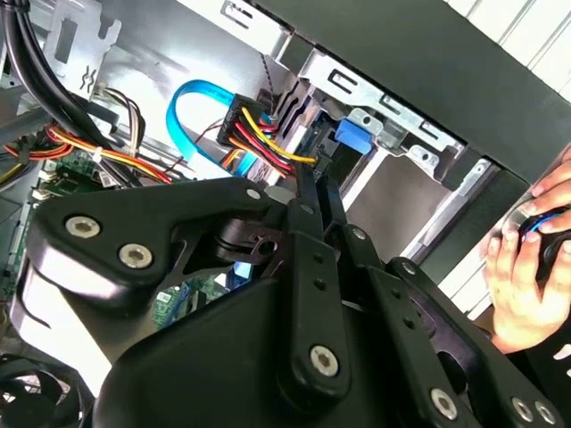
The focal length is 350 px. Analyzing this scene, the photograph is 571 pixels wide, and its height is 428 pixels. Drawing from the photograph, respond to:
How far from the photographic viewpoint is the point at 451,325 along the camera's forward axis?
0.327 feet

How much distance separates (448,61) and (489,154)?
46 mm

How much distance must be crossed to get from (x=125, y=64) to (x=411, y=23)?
23.6 centimetres

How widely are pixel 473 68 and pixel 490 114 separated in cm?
2.2

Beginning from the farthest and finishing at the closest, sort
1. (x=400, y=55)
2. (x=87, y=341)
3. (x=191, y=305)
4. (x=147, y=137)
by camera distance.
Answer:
1. (x=191, y=305)
2. (x=147, y=137)
3. (x=400, y=55)
4. (x=87, y=341)

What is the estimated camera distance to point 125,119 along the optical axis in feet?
0.98

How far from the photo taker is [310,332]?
69 millimetres

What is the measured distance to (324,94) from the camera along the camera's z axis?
17.5 centimetres

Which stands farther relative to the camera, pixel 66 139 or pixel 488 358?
pixel 66 139

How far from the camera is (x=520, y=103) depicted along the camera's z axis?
0.14m

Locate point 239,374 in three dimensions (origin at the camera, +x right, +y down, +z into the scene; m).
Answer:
(-0.008, 0.029, 0.063)

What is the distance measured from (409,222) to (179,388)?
193 millimetres

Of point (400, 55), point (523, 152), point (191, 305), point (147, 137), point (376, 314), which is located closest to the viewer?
point (376, 314)

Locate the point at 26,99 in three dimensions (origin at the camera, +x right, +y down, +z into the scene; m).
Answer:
(-0.170, -0.074, 0.230)

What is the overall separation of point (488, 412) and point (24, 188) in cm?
37.3

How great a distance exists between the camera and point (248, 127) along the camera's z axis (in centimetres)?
17.2

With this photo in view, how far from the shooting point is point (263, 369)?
6.6 cm

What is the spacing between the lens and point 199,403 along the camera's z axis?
56 mm

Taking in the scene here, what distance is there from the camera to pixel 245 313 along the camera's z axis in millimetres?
76

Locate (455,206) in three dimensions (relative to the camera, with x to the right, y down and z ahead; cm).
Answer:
(8.3, -0.3, 17.2)

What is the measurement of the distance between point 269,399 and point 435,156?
14.3 cm

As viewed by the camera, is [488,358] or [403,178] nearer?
[488,358]

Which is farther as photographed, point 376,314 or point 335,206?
point 335,206
